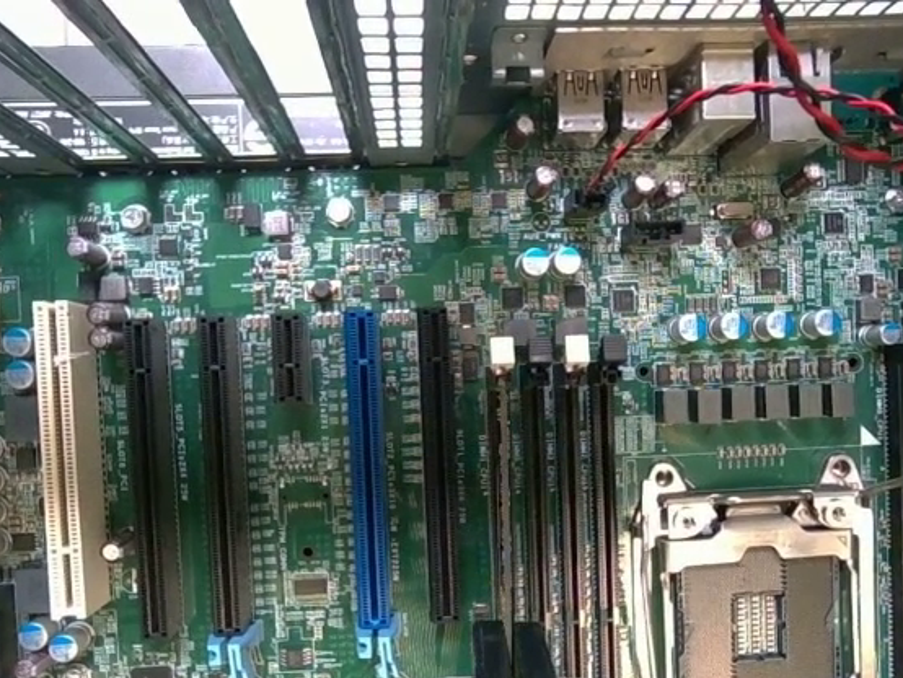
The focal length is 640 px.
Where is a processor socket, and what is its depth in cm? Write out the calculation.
Position in the image: (752, 611)
Endpoints: (632, 615), (875, 604)
Apparent size = √((875 - 632)² + (615 - 604)²) = 243 px
Actual size ≈ 7.7 cm
Distance = focal length × actual size / apparent size = 640 × 7.7 / 243 = 20.3 cm
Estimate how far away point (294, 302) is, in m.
0.187
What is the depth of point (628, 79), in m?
0.174
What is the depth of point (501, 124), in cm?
18.8
